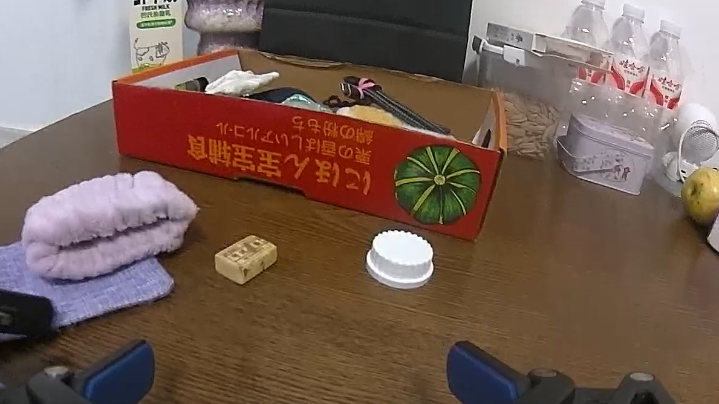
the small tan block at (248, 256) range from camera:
9.8 in
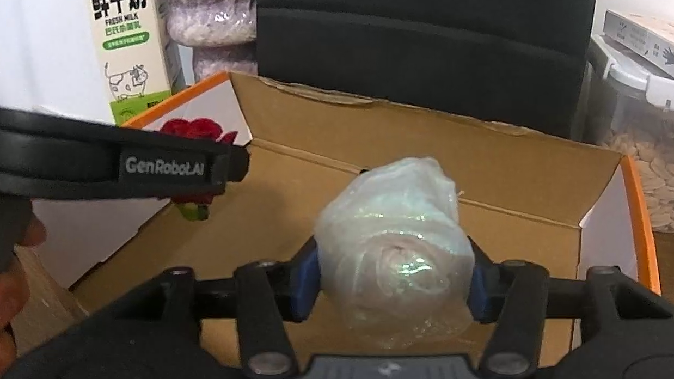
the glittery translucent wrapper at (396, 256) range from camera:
4.2 in
